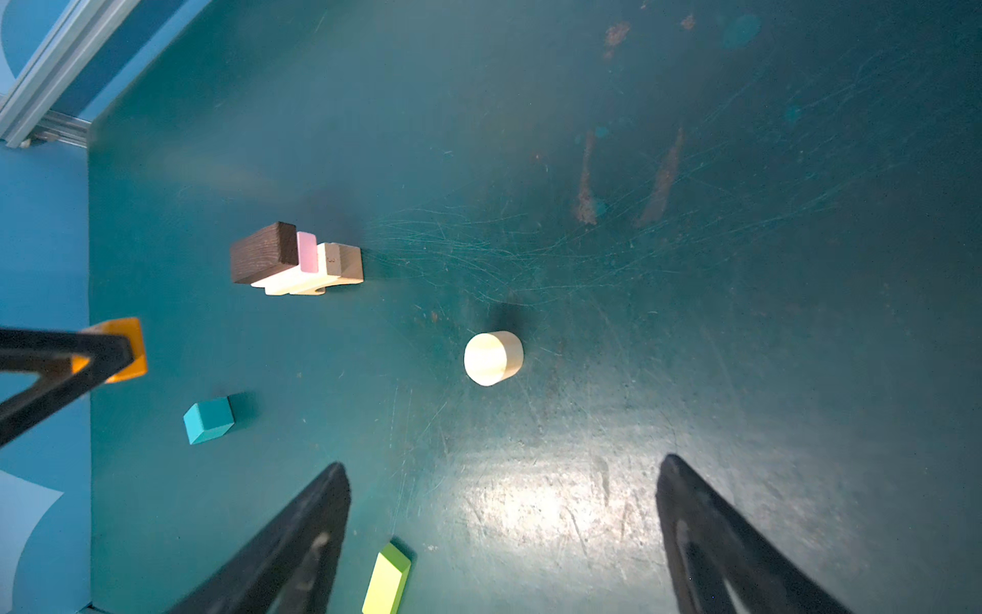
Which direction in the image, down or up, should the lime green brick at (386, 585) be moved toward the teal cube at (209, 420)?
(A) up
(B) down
A
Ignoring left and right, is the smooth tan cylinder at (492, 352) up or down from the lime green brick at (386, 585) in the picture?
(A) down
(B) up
B
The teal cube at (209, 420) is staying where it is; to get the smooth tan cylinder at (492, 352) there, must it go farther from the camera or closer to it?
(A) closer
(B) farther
B
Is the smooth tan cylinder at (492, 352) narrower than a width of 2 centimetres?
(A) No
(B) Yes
A
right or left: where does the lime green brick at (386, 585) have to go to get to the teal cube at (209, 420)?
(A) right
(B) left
B
